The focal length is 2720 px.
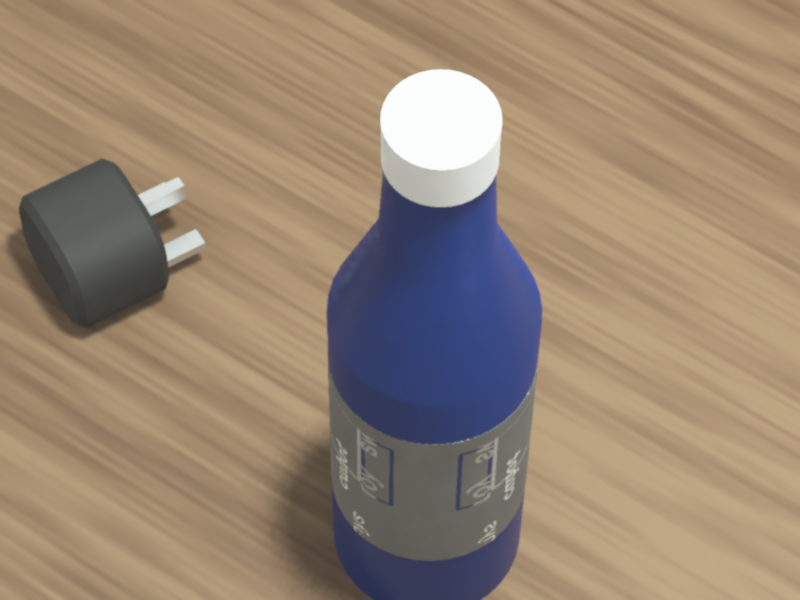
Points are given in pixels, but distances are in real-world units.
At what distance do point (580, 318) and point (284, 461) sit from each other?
11.2cm

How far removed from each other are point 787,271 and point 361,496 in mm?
199

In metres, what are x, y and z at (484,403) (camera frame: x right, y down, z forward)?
(0.023, 0.028, 0.747)

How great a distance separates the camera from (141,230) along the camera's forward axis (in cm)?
88.6

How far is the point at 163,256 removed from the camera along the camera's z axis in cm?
89.2

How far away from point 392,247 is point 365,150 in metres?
0.244

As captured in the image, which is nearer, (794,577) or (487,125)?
(487,125)

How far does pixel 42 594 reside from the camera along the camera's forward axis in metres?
0.862

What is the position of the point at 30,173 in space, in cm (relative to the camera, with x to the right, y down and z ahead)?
(-12.8, -4.4, 94.4)

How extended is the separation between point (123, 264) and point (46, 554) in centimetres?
9.7

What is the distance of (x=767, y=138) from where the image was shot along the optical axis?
954mm

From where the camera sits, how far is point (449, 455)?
0.767m

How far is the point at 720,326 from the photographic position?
3.000 feet

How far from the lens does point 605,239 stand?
932mm

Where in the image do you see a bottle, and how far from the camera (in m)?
[432,359], 0.731 m

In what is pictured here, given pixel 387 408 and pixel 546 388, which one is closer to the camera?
pixel 387 408

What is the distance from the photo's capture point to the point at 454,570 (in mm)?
834

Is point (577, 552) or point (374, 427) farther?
point (577, 552)
